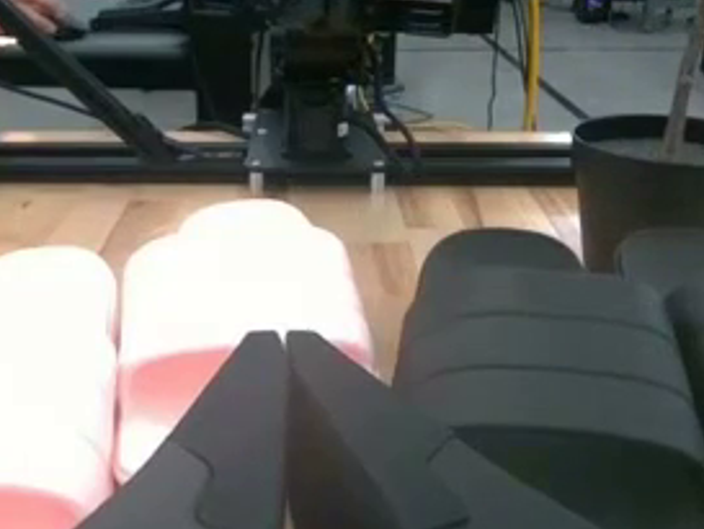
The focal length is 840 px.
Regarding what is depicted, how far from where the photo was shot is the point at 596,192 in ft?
1.79

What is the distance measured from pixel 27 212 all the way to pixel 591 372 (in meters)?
0.52

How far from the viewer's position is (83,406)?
259 millimetres

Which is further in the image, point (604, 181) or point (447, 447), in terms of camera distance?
point (604, 181)

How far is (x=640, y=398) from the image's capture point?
0.28m

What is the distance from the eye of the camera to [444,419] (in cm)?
28.1

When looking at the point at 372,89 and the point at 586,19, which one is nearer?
the point at 372,89

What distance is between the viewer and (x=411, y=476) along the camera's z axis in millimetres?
71

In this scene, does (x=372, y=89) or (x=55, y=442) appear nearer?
(x=55, y=442)

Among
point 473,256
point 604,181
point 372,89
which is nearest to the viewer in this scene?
point 473,256

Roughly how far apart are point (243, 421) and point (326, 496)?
0.039 ft

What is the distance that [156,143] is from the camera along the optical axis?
2.452 ft

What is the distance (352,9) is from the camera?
556 mm

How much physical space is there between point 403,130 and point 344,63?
0.311 feet

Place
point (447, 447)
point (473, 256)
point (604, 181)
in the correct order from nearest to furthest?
point (447, 447) < point (473, 256) < point (604, 181)

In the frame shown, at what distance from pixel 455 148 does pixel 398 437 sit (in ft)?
2.41

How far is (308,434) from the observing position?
3.43 inches

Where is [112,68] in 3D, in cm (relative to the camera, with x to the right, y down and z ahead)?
(-32.8, -26.8, 110.7)

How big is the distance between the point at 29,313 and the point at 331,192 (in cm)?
46.2

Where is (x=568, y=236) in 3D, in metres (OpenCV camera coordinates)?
(0.157, -0.022, 0.658)

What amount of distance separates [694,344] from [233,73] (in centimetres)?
85.4

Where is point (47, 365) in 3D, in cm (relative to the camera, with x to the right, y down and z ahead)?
(-10.0, 3.3, 26.8)

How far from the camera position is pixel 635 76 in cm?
393.7
